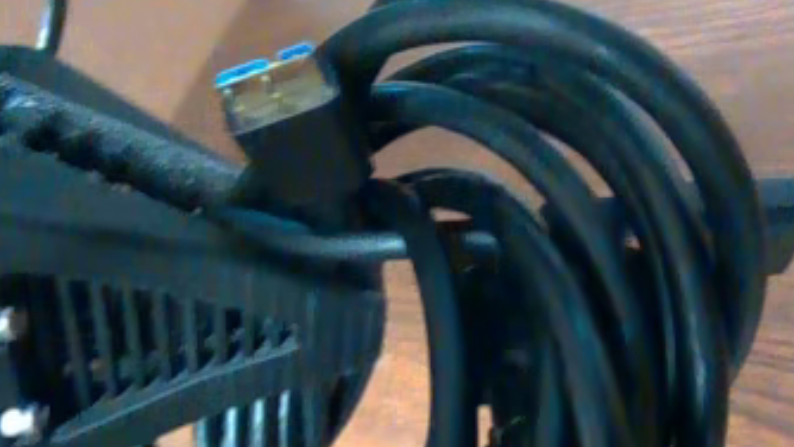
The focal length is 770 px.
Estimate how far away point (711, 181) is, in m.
0.101
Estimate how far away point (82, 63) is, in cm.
84.2
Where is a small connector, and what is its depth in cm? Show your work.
Location: (293, 127)
Edges: (246, 154), (350, 114)
Size in the image = √((350 − 246)² + (154 − 114)²) = 111 px
Actual size ≈ 1.6 cm
Distance = focal length × actual size ÷ size in the image = 770 × 1.6 ÷ 111 = 11.1 cm
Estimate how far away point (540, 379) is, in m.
0.102
